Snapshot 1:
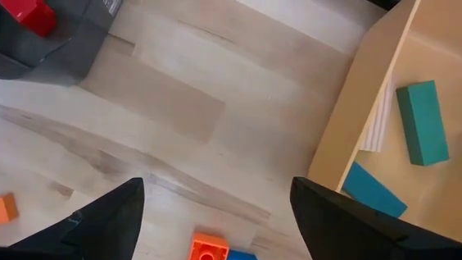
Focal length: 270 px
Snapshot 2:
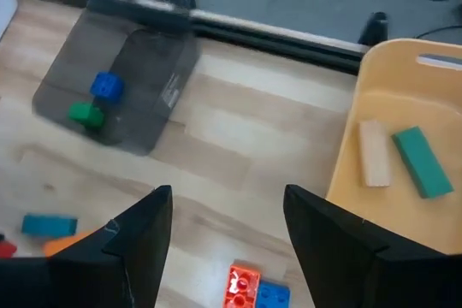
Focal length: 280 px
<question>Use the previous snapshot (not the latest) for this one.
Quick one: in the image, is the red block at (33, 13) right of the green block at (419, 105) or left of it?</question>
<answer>Left</answer>
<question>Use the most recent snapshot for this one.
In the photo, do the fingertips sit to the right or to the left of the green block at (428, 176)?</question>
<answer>Left</answer>
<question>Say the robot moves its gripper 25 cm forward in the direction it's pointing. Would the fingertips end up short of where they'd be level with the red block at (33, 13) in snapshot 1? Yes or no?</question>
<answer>No</answer>
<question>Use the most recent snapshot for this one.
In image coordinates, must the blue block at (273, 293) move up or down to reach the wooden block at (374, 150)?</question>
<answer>Up</answer>
